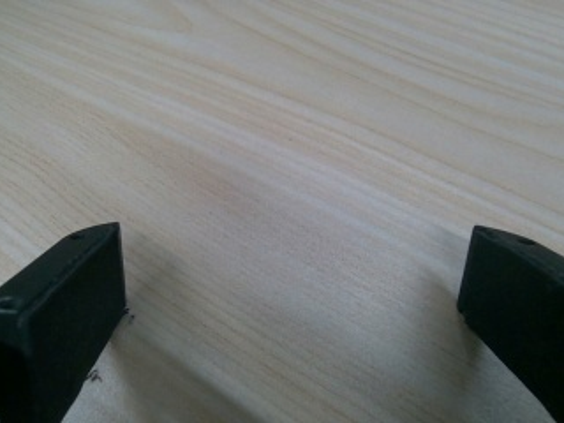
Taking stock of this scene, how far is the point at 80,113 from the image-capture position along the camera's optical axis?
127 millimetres

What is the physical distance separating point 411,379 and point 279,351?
3.4 centimetres

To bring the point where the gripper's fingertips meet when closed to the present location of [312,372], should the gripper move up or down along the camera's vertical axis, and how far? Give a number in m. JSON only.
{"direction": "down", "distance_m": 0.034}

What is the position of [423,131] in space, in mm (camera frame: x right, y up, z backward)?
(48, 28, -135)

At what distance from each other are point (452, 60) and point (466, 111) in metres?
0.03

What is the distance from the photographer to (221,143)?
126 millimetres

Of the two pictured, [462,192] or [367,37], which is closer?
[462,192]

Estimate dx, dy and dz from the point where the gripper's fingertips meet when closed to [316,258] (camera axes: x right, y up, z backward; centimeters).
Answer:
(0.9, -0.7, 0.2)

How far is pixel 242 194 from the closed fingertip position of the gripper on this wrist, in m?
0.02

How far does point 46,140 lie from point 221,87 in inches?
2.44

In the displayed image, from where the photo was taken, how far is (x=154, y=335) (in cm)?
9.7

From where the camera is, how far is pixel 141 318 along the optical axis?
0.323ft

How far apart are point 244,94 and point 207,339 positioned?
0.09 metres

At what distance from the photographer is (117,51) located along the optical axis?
142 millimetres

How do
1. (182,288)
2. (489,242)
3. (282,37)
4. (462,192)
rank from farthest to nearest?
(282,37) → (462,192) → (182,288) → (489,242)

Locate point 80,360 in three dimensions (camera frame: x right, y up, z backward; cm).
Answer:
(-3.5, -2.6, -6.4)

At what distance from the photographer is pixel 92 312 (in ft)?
0.22

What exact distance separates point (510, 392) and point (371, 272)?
0.143ft

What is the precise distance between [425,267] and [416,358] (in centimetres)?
2.6

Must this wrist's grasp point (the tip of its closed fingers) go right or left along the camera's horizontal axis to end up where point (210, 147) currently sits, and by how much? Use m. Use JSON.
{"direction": "left", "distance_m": 0.024}

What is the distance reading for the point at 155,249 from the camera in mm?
107

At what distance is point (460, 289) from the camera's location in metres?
0.11

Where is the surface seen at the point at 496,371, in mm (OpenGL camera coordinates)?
(54, -41, -101)

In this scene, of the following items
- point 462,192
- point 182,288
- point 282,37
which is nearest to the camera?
point 182,288

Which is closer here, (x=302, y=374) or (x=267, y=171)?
(x=302, y=374)

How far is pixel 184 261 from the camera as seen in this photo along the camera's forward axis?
0.11 meters

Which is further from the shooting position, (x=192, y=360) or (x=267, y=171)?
(x=267, y=171)
